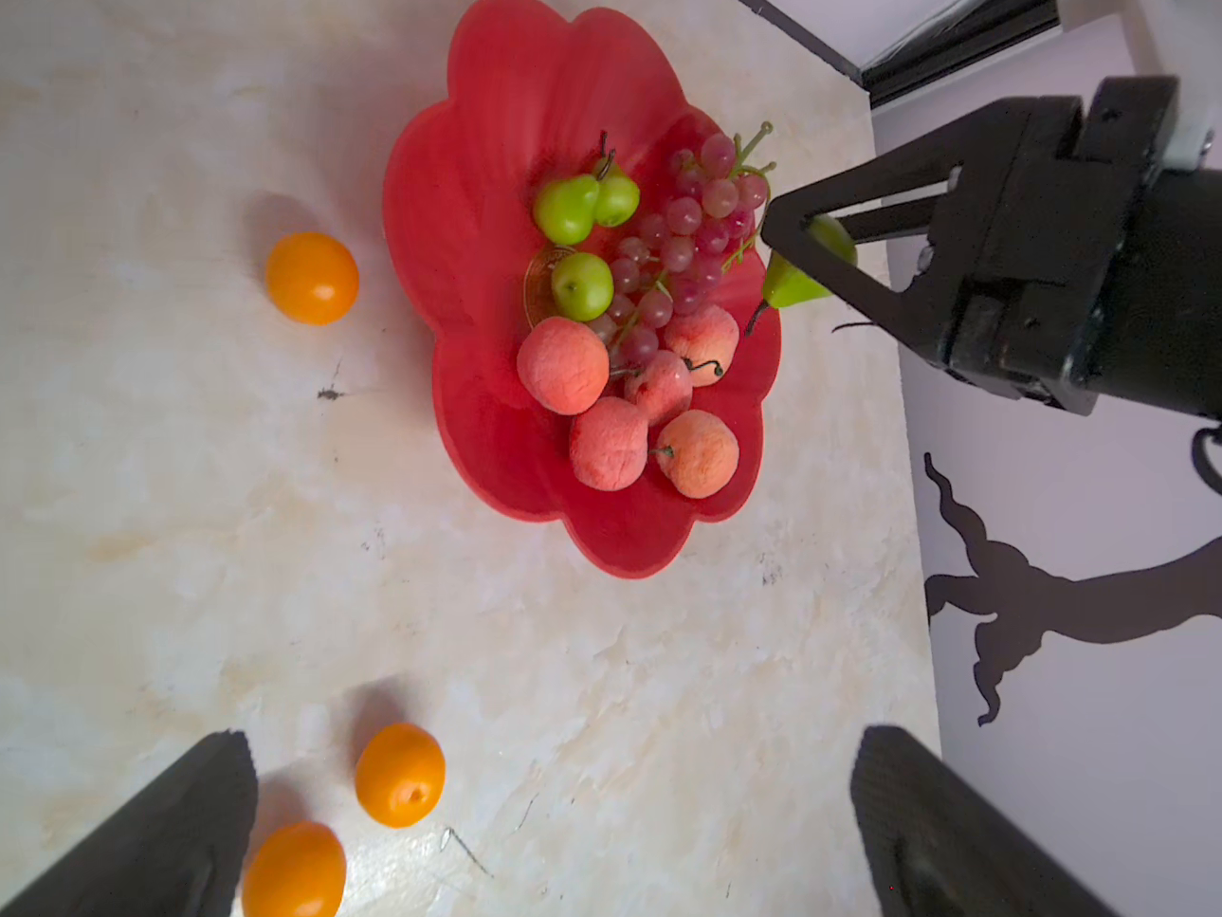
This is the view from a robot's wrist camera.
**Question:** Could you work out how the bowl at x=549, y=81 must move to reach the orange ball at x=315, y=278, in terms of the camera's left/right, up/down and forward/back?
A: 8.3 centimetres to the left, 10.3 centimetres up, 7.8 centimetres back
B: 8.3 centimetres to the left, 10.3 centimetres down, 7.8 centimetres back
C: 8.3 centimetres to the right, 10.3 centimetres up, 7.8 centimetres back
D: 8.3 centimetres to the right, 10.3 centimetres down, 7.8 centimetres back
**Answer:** B

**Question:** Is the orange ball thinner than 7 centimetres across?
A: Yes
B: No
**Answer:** A

